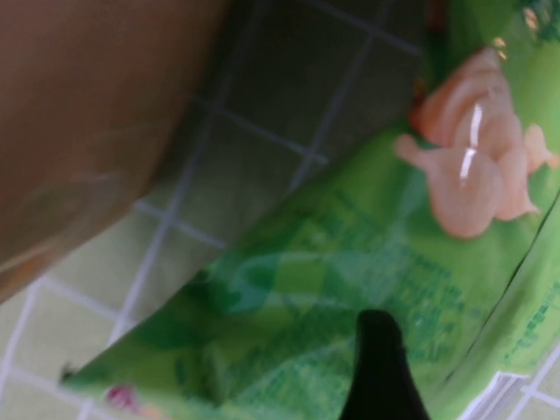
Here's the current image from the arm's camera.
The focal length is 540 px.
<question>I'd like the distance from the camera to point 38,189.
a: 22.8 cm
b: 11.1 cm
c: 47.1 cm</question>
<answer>b: 11.1 cm</answer>
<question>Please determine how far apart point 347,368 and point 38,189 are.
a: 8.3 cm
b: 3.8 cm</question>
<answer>a: 8.3 cm</answer>
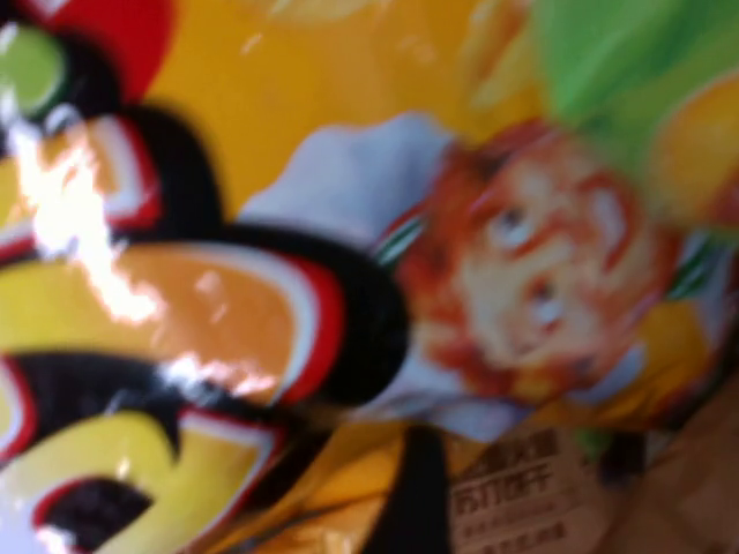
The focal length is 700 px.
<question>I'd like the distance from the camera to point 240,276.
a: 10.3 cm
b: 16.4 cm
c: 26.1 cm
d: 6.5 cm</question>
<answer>a: 10.3 cm</answer>
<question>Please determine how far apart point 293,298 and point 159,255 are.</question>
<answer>2.0 cm</answer>
